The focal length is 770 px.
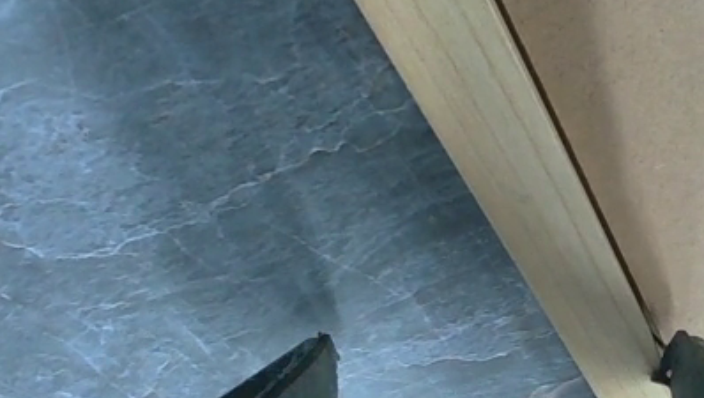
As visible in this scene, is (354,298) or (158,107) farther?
(354,298)

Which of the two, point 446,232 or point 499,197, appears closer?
point 499,197

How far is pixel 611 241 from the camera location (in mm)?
133

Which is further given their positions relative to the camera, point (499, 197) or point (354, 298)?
point (354, 298)

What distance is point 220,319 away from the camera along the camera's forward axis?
158mm

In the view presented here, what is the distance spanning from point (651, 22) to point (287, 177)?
65 mm

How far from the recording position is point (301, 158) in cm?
13.3

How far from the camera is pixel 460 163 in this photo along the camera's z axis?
117 mm

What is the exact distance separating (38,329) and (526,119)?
0.342 ft

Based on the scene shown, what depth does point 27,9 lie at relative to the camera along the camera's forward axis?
0.395 ft

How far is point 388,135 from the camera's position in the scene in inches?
5.11

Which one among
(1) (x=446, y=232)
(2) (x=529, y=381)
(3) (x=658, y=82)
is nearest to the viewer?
(3) (x=658, y=82)

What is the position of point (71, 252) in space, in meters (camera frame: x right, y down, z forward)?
(-0.048, 0.010, 0.148)

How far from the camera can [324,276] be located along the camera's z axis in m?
0.150

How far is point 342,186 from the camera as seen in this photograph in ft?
0.447

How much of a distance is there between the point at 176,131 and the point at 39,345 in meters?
0.060

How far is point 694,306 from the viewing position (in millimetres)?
142

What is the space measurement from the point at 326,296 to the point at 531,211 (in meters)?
0.049

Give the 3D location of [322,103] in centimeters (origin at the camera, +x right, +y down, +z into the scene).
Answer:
(-0.4, -1.5, 12.7)

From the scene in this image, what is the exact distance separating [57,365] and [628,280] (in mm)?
115

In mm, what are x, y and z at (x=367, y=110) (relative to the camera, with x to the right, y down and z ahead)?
(3, -14, 127)

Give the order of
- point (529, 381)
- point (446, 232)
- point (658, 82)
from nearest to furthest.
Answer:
point (658, 82) < point (446, 232) < point (529, 381)
